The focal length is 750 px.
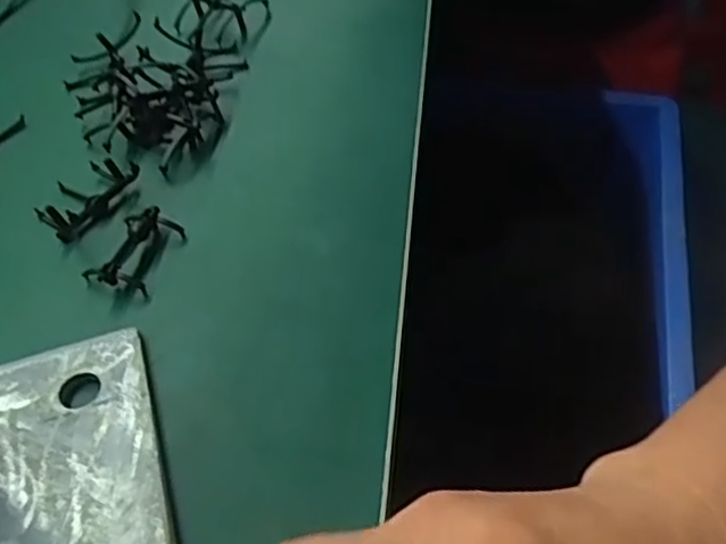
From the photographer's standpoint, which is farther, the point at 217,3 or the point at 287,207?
the point at 217,3

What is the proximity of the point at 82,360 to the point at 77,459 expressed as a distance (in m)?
0.050

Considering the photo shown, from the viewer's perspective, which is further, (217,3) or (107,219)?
(217,3)

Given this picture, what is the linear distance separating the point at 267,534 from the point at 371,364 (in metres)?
0.083

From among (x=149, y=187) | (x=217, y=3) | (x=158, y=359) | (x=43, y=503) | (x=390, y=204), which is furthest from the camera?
(x=217, y=3)

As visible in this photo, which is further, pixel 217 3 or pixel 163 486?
pixel 217 3

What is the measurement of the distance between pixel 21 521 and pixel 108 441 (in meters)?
0.043

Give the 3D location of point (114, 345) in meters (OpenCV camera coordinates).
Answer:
(-0.113, 0.033, 0.343)

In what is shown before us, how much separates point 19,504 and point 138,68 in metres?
0.276

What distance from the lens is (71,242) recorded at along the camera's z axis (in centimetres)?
40.4

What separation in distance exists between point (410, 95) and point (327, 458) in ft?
0.765

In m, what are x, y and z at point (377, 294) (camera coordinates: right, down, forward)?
(0.007, 0.010, 0.354)

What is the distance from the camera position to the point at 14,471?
305 mm

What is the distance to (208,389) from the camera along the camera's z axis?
1.094 ft

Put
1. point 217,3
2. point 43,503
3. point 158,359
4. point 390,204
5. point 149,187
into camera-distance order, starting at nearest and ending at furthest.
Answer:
1. point 43,503
2. point 158,359
3. point 390,204
4. point 149,187
5. point 217,3

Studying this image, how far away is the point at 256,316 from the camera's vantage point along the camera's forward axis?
1.170 ft

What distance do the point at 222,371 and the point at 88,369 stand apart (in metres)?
0.059

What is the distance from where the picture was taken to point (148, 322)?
362 mm

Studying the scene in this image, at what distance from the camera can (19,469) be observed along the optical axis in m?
0.306

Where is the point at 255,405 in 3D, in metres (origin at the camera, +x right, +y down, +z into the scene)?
(-0.047, 0.058, 0.327)

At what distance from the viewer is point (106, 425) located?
0.317 meters

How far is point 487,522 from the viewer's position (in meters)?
0.178

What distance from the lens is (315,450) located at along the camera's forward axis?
310 millimetres
